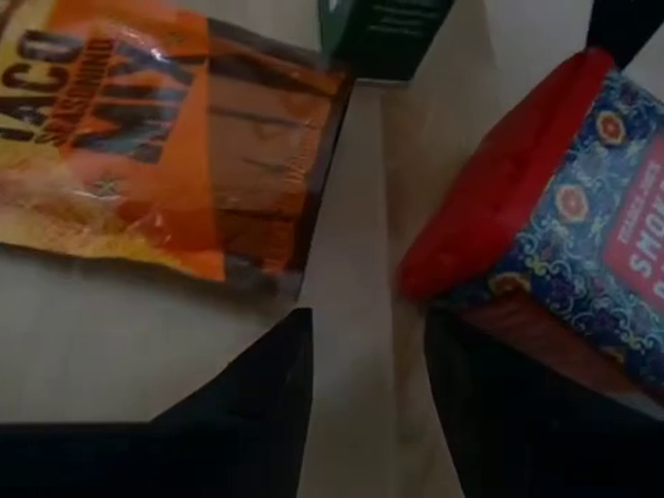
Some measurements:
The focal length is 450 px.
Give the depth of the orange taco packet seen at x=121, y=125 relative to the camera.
Roughly 10.3 centimeters

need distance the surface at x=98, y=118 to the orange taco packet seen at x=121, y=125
Roughly 0.6 centimeters

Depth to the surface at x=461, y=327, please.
Roughly 9.5 centimeters

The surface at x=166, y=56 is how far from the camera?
Roughly 11.0 centimeters

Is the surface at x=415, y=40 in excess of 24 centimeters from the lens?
No

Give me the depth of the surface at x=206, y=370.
Roughly 10.5 centimeters

